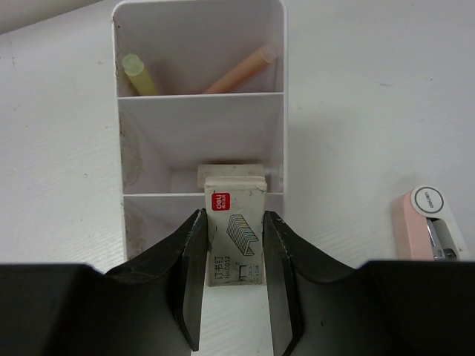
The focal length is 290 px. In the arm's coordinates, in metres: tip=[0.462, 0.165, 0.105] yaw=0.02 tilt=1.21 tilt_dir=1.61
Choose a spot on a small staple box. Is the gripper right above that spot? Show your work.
Small staple box: pixel (236, 252)
Going straight down, the gripper lands at: (234, 217)
Offset right in the picture ~ 0.001 m
Offset up in the picture ~ -0.018 m
Picture right, in the arm's axes = (cos(yaw), sin(yaw)) = (cos(0.02), sin(0.02)) = (1.000, 0.020)
Picture up, in the arm's axes = (-sin(yaw), cos(yaw)) = (-0.020, 1.000)
Move = offset right * picture right + offset up * picture up = 0.001 * (1.000, 0.020) + (-0.018) * (-0.020, 1.000) = (0.001, -0.018) m
Target = tip + move = (0.462, 0.165) + (0.001, -0.018) = (0.463, 0.147) m
Distance to move = sqrt(0.001**2 + (-0.018)**2) = 0.018 m
Lined up (within 0.02 m)? 0.018 < 0.02, so yes
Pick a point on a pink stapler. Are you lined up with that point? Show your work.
Pink stapler: pixel (431, 222)
Going straight down, the gripper lands at: (234, 217)
Offset right in the picture ~ 0.140 m
Offset up in the picture ~ 0.010 m
Picture right, in the arm's axes = (cos(yaw), sin(yaw)) = (cos(0.02), sin(0.02)) = (1.000, 0.020)
Picture up, in the arm's axes = (-sin(yaw), cos(yaw)) = (-0.020, 1.000)
Move = offset right * picture right + offset up * picture up = 0.140 * (1.000, 0.020) + 0.010 * (-0.020, 1.000) = (0.140, 0.013) m
Target = tip + move = (0.462, 0.165) + (0.140, 0.013) = (0.602, 0.178) m
Distance to move = sqrt(0.140**2 + 0.013**2) = 0.141 m
Lined up (within 0.02 m)? 0.141 >= 0.02, so no
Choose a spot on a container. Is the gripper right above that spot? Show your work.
Container: pixel (200, 37)
Going straight down, the gripper lands at: (234, 217)
Offset right in the picture ~ -0.021 m
Offset up in the picture ~ 0.109 m
Picture right, in the arm's axes = (cos(yaw), sin(yaw)) = (cos(0.02), sin(0.02)) = (1.000, 0.020)
Picture up, in the arm's axes = (-sin(yaw), cos(yaw)) = (-0.020, 1.000)
Move = offset right * picture right + offset up * picture up = -0.021 * (1.000, 0.020) + 0.109 * (-0.020, 1.000) = (-0.023, 0.109) m
Target = tip + move = (0.462, 0.165) + (-0.023, 0.109) = (0.439, 0.274) m
Distance to move = sqrt((-0.023)**2 + 0.109**2) = 0.111 m
Lined up (within 0.02 m)? 0.111 >= 0.02, so no
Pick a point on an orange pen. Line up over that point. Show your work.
Orange pen: pixel (241, 68)
Going straight down, the gripper lands at: (234, 217)
Offset right in the picture ~ 0.004 m
Offset up in the picture ~ 0.099 m
Picture right, in the arm's axes = (cos(yaw), sin(yaw)) = (cos(0.02), sin(0.02)) = (1.000, 0.020)
Picture up, in the arm's axes = (-sin(yaw), cos(yaw)) = (-0.020, 1.000)
Move = offset right * picture right + offset up * picture up = 0.004 * (1.000, 0.020) + 0.099 * (-0.020, 1.000) = (0.002, 0.099) m
Target = tip + move = (0.462, 0.165) + (0.002, 0.099) = (0.464, 0.264) m
Distance to move = sqrt(0.002**2 + 0.099**2) = 0.099 m
Lined up to begin with (within 0.02 m)? 0.099 >= 0.02, so no
